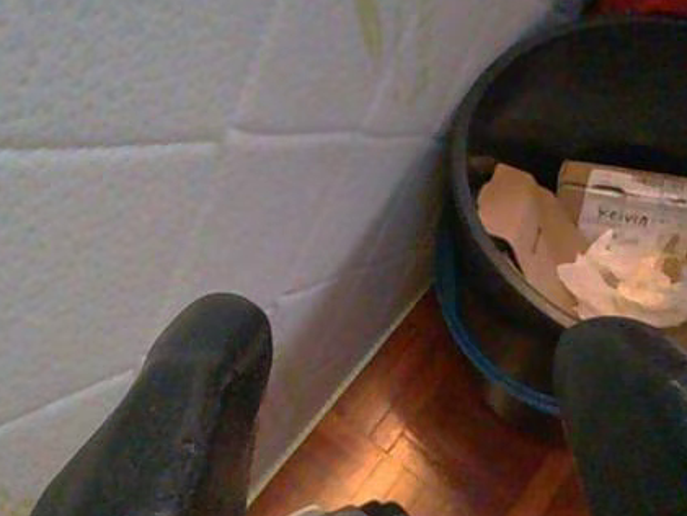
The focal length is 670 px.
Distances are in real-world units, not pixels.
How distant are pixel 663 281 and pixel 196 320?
560 mm

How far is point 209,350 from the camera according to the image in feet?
0.260

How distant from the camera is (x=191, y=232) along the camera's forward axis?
266mm

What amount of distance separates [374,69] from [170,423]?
279mm

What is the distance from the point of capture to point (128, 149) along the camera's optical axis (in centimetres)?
21.0

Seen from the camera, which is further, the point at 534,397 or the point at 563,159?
the point at 563,159

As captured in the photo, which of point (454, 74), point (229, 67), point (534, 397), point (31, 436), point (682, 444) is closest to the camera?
point (682, 444)

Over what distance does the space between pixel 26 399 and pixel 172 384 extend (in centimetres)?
19.5

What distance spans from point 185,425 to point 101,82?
5.75 inches

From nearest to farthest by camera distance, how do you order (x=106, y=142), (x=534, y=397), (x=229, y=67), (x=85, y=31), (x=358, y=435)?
(x=85, y=31) → (x=106, y=142) → (x=229, y=67) → (x=534, y=397) → (x=358, y=435)

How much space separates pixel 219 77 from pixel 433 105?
216 mm

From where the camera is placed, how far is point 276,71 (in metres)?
0.254

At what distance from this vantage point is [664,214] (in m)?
0.574

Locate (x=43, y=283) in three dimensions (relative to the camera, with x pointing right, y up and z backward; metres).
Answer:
(-0.094, -0.008, -0.212)

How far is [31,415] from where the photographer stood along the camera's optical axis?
0.246 m

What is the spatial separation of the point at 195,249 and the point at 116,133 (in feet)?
0.262

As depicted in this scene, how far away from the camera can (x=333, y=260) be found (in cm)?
42.5

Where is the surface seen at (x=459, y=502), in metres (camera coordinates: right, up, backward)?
(0.113, -0.237, -0.628)

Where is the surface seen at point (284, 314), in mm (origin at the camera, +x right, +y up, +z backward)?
(-35, -35, -407)

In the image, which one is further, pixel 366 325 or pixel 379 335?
pixel 379 335

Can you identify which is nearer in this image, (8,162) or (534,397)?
(8,162)

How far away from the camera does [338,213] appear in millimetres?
385

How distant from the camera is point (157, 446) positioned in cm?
6.3
